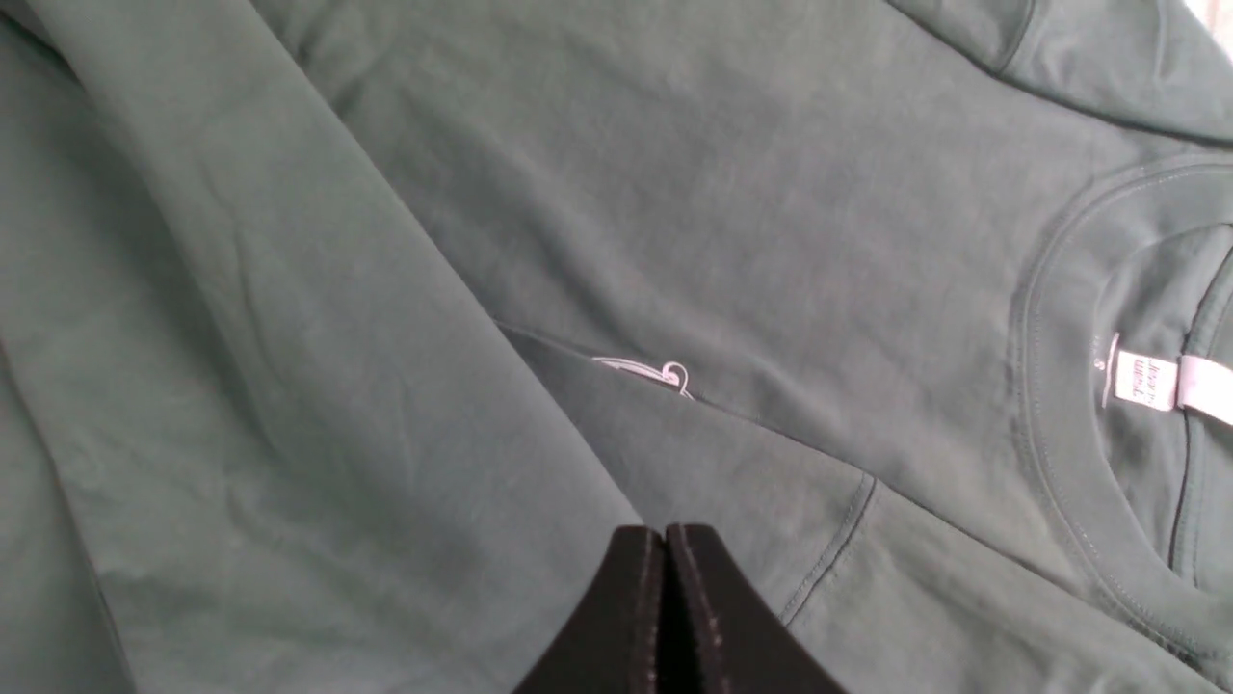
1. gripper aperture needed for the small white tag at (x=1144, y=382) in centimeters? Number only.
2.3
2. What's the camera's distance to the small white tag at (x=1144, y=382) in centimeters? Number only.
31.2
